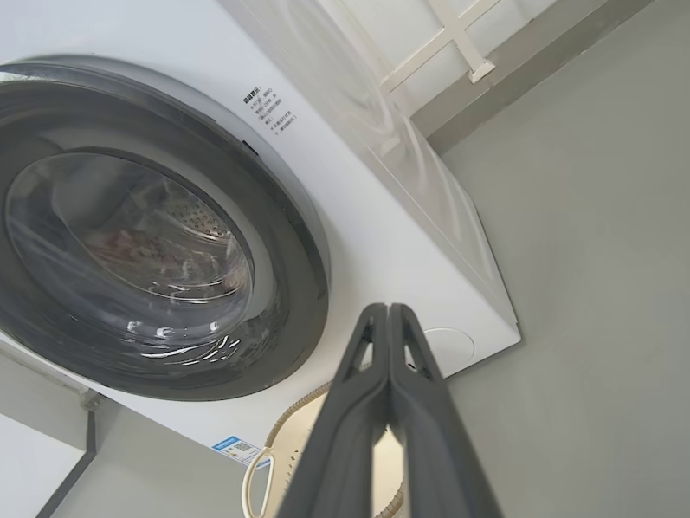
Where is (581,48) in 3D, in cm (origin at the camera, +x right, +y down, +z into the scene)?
(59.5, -52.9, 101.3)

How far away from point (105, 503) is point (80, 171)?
4.027ft

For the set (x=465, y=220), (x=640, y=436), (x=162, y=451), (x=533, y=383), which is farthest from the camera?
(x=162, y=451)

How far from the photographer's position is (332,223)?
478 mm

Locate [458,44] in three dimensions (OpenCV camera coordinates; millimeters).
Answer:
(280, -530, 1020)

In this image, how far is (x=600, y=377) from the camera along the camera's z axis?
48.7 cm

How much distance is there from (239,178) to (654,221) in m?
0.558

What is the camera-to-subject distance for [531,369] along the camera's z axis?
0.561 m

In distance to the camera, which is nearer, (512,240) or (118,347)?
(118,347)

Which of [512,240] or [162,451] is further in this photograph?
[162,451]

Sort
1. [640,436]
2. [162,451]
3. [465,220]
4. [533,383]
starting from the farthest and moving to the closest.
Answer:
[162,451] → [465,220] → [533,383] → [640,436]

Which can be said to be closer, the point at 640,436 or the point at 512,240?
the point at 640,436

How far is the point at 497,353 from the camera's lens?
619 mm

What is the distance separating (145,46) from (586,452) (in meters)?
0.592

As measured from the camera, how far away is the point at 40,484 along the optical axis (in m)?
1.581

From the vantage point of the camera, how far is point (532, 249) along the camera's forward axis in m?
0.705

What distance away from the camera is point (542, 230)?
0.719m

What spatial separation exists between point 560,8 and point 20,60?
1205mm

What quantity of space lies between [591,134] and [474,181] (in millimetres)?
268

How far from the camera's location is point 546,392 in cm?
52.4

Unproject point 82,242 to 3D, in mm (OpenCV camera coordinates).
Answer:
(-342, -22, 577)

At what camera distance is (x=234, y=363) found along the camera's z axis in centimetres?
58.6

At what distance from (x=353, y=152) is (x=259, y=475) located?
477 mm
